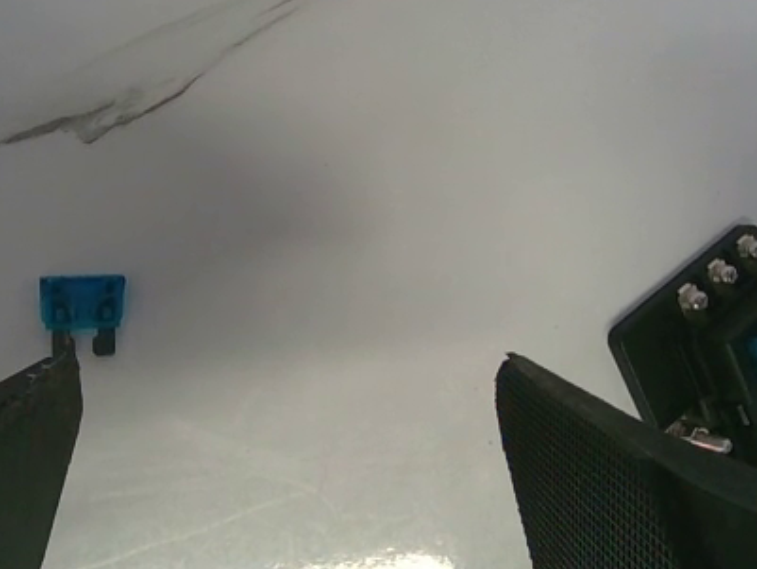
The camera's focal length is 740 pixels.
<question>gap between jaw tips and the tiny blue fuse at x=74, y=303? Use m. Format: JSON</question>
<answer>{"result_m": 0.05}</answer>
